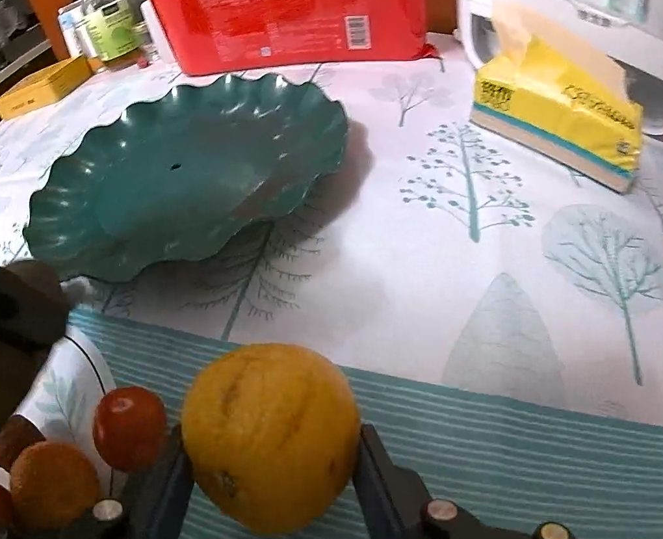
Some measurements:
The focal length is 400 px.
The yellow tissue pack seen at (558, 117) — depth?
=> 23.8 centimetres.
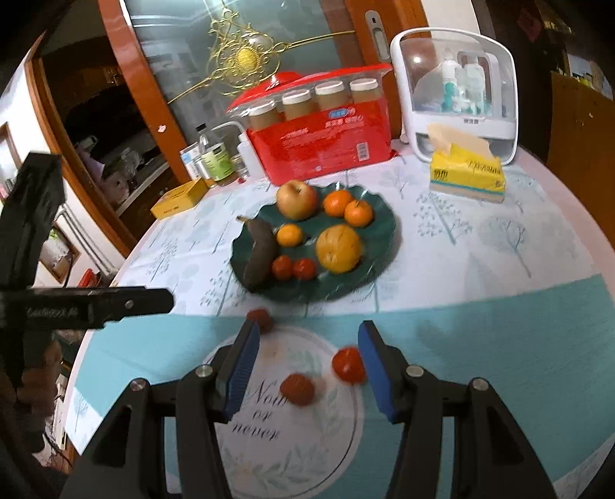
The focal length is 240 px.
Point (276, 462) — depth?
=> 15.8 centimetres.
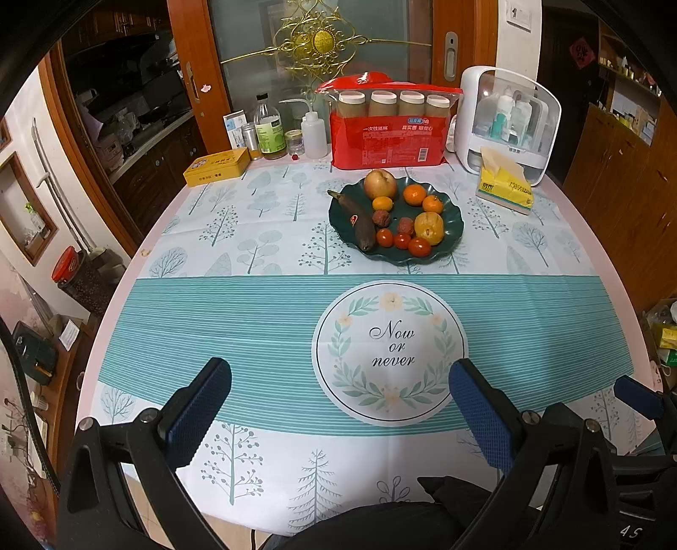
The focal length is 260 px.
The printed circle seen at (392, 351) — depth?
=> 31.6 centimetres.
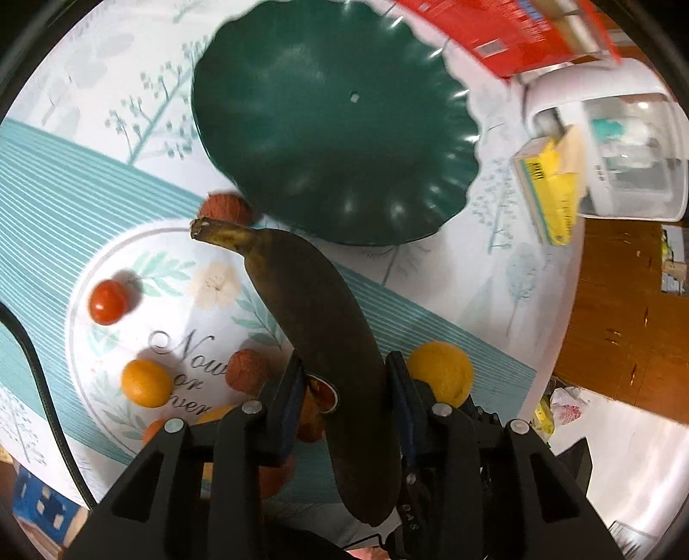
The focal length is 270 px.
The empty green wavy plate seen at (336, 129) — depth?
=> 16.0 centimetres.
